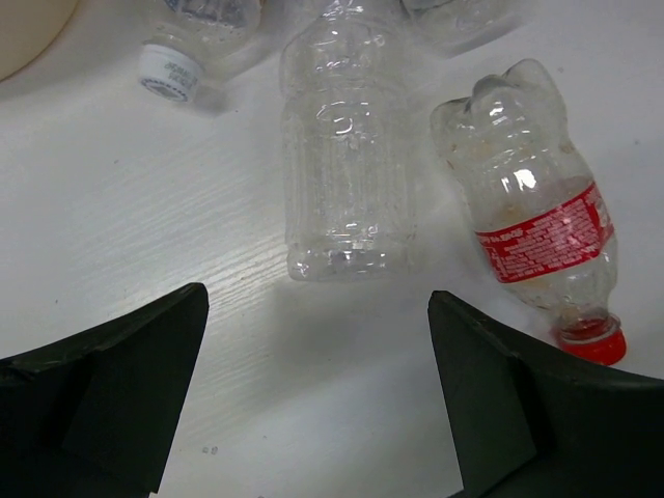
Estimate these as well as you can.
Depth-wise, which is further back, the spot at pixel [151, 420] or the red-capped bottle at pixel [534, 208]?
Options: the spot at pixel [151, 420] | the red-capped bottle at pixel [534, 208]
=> the red-capped bottle at pixel [534, 208]
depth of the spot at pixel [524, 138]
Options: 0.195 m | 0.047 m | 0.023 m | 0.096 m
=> 0.195 m
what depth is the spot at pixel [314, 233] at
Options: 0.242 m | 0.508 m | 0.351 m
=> 0.242 m
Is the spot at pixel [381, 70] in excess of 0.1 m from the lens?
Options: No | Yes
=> Yes
